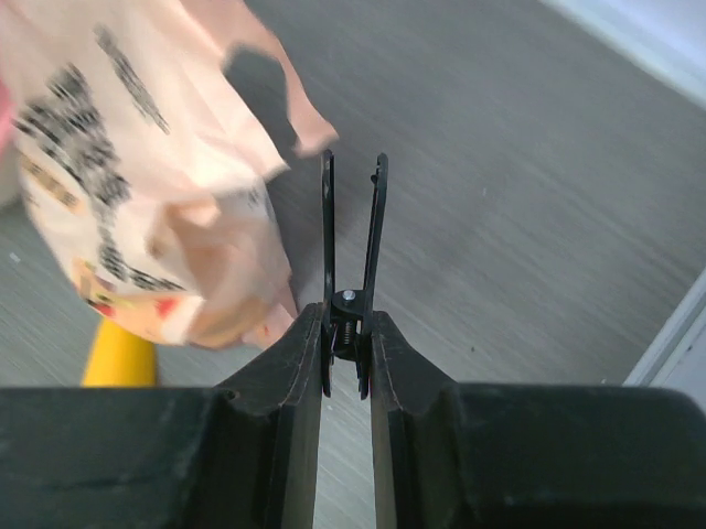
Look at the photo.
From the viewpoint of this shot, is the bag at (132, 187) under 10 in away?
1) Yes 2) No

1

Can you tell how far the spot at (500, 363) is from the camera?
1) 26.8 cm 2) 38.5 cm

2

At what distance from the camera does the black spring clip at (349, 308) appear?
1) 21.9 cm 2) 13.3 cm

2

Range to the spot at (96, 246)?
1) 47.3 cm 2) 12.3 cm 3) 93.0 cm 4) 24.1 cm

4

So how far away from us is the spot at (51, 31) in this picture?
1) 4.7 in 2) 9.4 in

2

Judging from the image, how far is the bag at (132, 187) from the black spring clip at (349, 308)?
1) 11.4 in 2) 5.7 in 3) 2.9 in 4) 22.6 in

2

